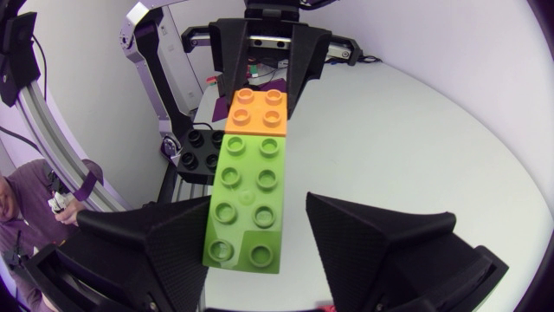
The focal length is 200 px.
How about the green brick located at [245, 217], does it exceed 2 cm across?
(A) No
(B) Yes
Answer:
B
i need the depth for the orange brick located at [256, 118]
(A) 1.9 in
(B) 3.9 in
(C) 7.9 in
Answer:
B
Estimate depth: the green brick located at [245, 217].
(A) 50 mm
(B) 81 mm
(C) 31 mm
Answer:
B
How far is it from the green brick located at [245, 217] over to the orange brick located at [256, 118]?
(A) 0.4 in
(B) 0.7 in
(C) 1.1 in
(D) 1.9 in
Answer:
D
